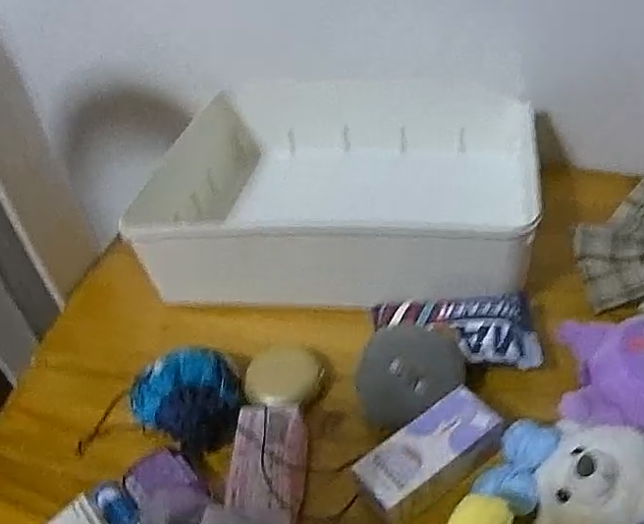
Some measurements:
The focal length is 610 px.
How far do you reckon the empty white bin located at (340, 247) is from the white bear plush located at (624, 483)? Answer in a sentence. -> Going straight from the empty white bin located at (340, 247) to the white bear plush located at (624, 483) covers 240 millimeters.
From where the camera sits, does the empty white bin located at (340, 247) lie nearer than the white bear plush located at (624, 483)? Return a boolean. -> false
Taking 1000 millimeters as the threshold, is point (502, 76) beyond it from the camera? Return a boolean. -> false
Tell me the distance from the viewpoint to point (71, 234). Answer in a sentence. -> In this image, the depth of point (71, 234) is roughly 557 millimeters.
